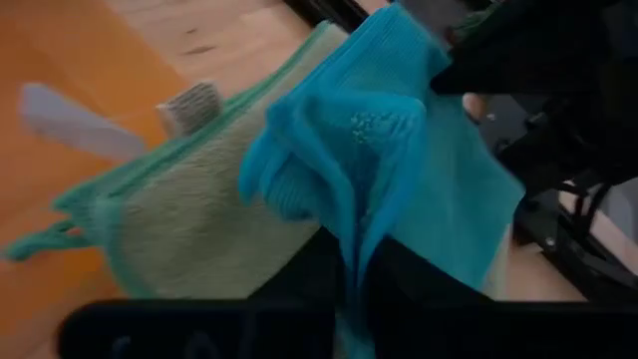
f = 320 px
Tell which is farther away: pixel (52, 327) or pixel (389, 281). Answer: pixel (52, 327)
Of pixel (599, 20) and pixel (296, 257), which has the smaller depth? Answer: pixel (296, 257)
Which one is less deep in the scene, pixel (317, 295) or pixel (372, 41)? Answer: pixel (317, 295)
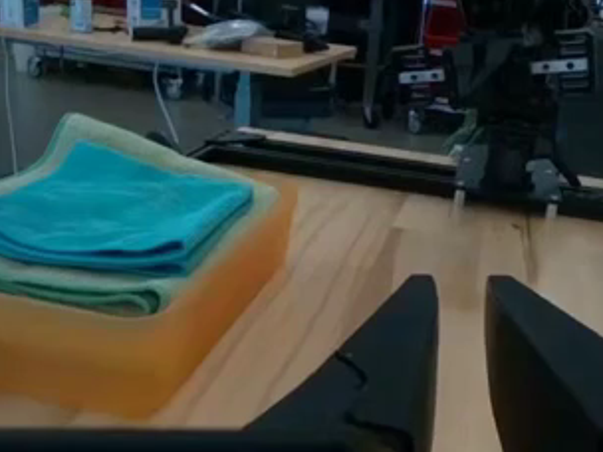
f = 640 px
Tell which is farther away: pixel (574, 228) or pixel (106, 179). Answer: pixel (574, 228)
Of pixel (4, 145) and pixel (266, 401), which has the smaller depth? Answer: pixel (266, 401)
Which one is less deep in the scene, pixel (475, 246) or pixel (181, 266)? Answer: pixel (181, 266)
